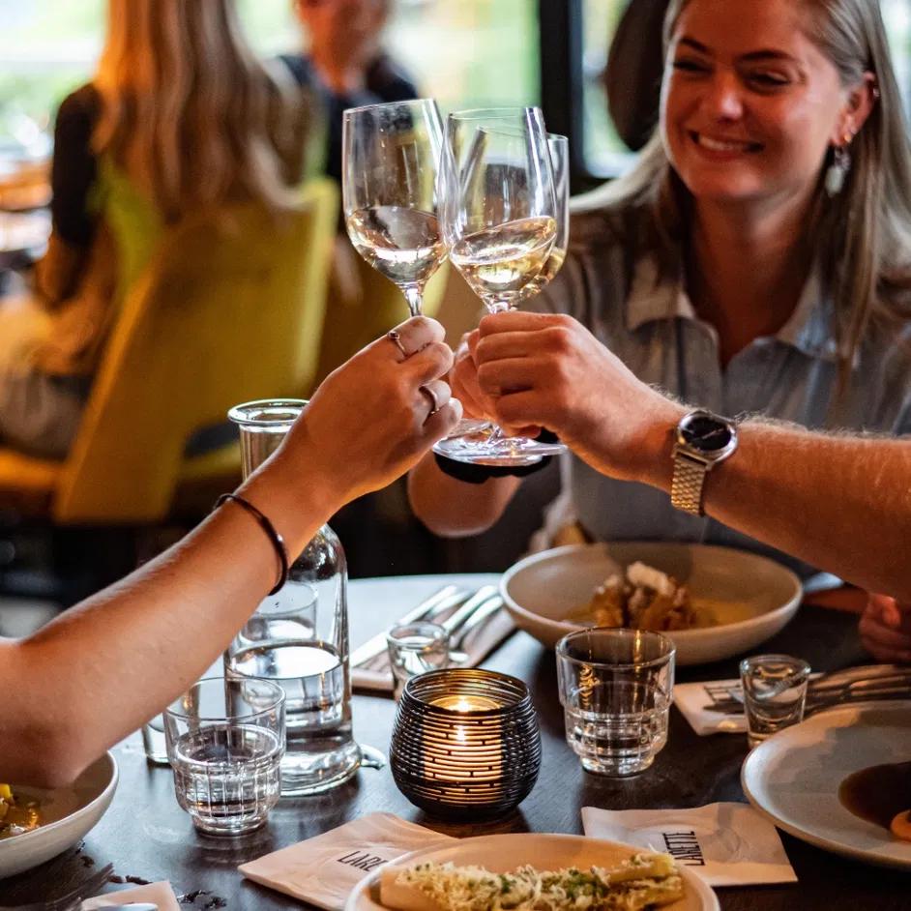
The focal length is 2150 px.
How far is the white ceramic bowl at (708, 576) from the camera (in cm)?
163.9
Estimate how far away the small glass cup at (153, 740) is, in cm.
136.6
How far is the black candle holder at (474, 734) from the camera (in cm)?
126.6
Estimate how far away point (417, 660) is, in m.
1.459
